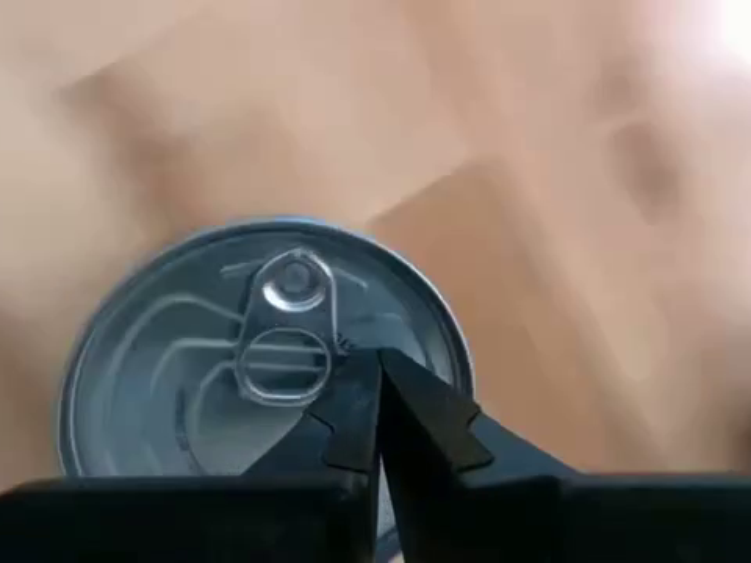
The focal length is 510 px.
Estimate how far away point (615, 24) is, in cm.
13.4
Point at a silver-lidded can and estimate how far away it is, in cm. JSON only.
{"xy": [222, 330], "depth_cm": 11.2}
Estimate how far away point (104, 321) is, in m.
0.107
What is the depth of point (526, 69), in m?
0.131
